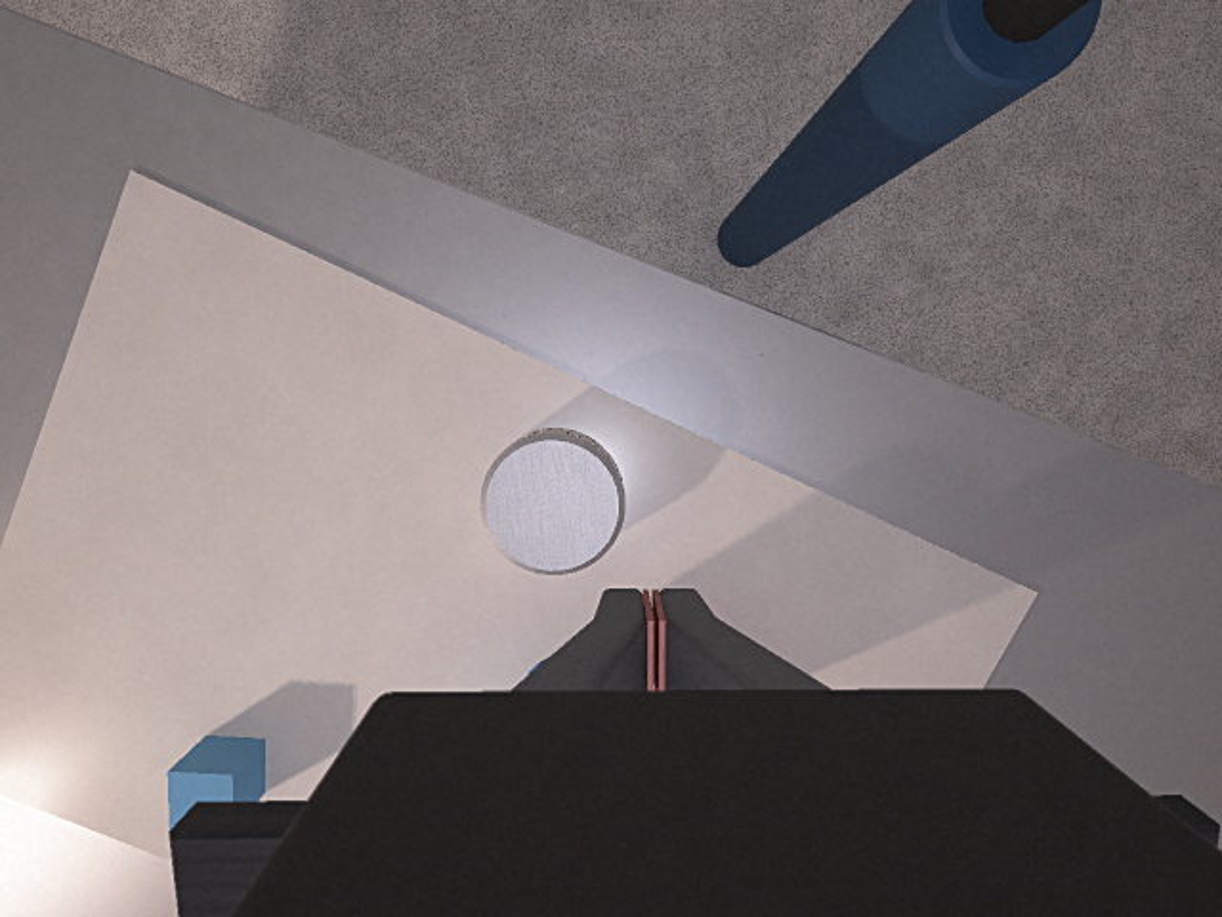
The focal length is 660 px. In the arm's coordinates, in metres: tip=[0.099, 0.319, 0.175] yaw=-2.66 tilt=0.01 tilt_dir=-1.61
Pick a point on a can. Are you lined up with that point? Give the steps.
Can: pixel (552, 501)
Going straight down, the gripper lands at: (620, 458)
Gap right in the image ≈ -0.040 m
Gap up in the image ≈ -0.020 m
Image right, in the arm's axes = (cos(yaw), sin(yaw)) = (cos(-2.66), sin(-2.66)) = (-0.886, -0.463)
Image up, in the arm's axes = (-sin(yaw), cos(yaw)) = (0.463, -0.886)
Move = gap right × image right + gap up × image up = -0.040 × (-0.886, -0.463) + (-0.020) × (0.463, -0.886) = (0.026, 0.036) m
Target = tip + move = (0.099, 0.319) + (0.026, 0.036) = (0.125, 0.355) m
Length of the move = √(0.026² + 0.036²) = 0.044 m
Lined up (within 0.02 m)? 0.044 ≥ 0.02, so no
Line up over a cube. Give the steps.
Cube: pixel (216, 772)
Going straight down, the gripper lands at: (620, 458)
Gap right in the image ≈ -0.244 m
Gap up in the image ≈ -0.187 m
Image right, in the arm's axes = (cos(yaw), sin(yaw)) = (cos(-2.66), sin(-2.66)) = (-0.886, -0.463)
Image up, in the arm's axes = (-sin(yaw), cos(yaw)) = (0.463, -0.886)
Move = gap right × image right + gap up × image up = -0.244 × (-0.886, -0.463) + (-0.187) × (0.463, -0.886) = (0.130, 0.279) m
Target = tip + move = (0.099, 0.319) + (0.130, 0.279) = (0.229, 0.598) m
Length of the move = √(0.130² + 0.279²) = 0.308 m
Lined up to begin with (within 0.02 m)? 0.308 ≥ 0.02, so no
